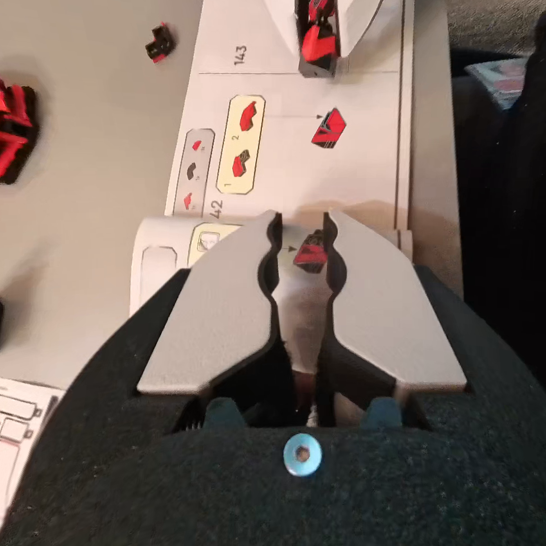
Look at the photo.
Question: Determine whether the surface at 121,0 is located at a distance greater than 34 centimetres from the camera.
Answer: No.

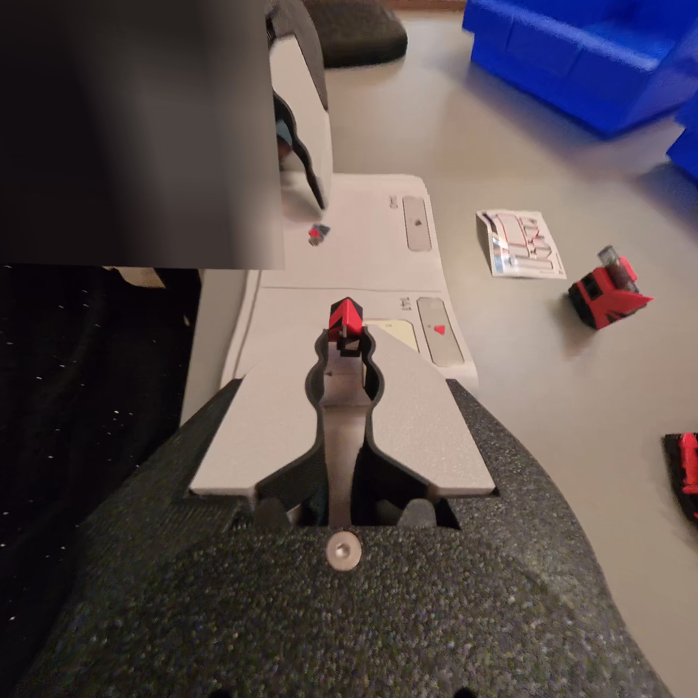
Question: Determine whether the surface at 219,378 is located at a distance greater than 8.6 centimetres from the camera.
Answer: Yes.

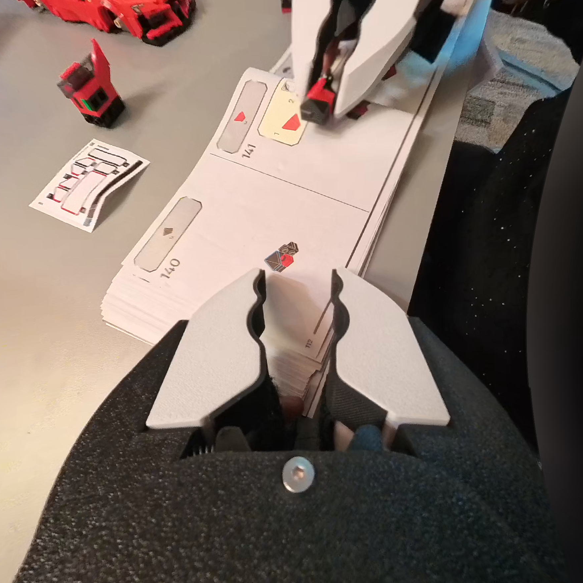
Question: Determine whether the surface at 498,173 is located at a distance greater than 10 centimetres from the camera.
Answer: Yes.

